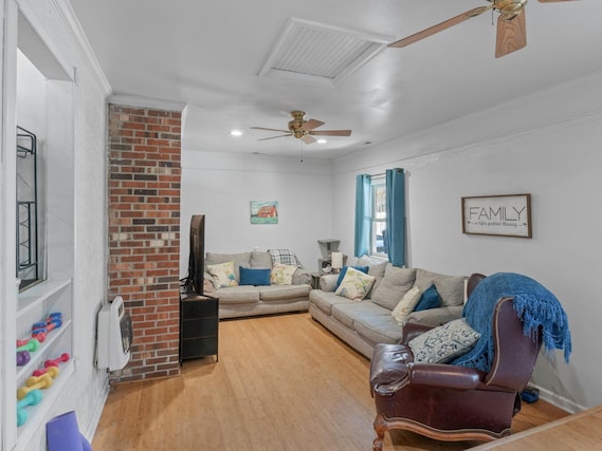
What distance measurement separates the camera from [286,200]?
20.7 feet

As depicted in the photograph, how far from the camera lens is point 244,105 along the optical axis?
131 inches

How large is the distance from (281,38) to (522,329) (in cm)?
217

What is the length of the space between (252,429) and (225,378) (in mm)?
855

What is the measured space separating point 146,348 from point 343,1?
3.10 metres

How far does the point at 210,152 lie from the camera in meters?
5.79

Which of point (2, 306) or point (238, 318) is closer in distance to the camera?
point (2, 306)

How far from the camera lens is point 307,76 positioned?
2.68 m

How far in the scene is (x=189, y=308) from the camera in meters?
3.52

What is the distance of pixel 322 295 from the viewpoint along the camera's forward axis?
4794mm

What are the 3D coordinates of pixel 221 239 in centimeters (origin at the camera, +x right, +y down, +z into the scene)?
(-129, 22, 591)

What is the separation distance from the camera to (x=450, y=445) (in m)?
2.29

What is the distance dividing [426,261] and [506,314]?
225cm

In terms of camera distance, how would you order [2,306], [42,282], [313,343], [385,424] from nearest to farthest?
[2,306] < [42,282] < [385,424] < [313,343]

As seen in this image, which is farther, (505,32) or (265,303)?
(265,303)

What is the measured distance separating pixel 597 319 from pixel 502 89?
6.26 ft

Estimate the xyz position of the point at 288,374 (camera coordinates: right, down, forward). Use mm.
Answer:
(-115, 1387, 3341)

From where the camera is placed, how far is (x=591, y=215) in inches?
102

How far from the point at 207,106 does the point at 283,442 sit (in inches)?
112

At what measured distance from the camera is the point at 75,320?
2051 mm

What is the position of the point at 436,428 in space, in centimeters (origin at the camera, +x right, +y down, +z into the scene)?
(83, 124, 217)

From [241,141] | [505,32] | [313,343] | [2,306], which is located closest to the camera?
[2,306]

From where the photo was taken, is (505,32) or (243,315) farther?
(243,315)
